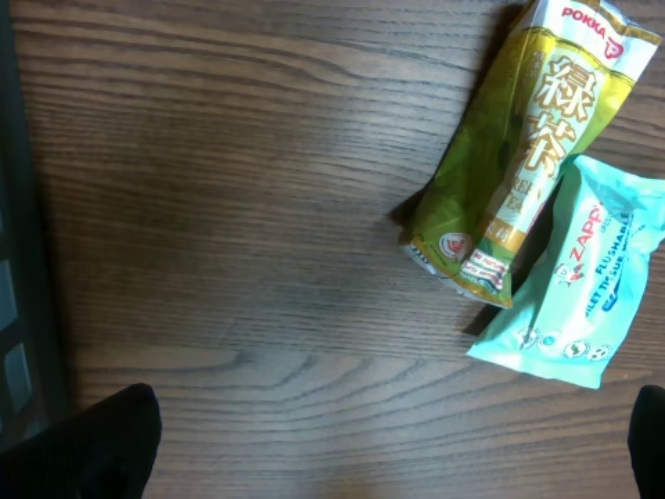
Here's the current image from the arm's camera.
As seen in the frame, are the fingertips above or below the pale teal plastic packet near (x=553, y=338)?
Below.
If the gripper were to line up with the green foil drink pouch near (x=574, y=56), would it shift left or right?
Right.
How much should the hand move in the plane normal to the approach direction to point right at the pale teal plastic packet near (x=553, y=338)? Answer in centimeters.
8.7 cm right and 7.1 cm down.
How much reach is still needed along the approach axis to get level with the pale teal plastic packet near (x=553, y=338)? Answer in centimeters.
11.8 cm.
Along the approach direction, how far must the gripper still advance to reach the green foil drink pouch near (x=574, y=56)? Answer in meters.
0.117 m.
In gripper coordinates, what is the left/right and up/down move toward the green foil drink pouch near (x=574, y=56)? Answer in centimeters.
7.3 cm right and 6.4 cm up.
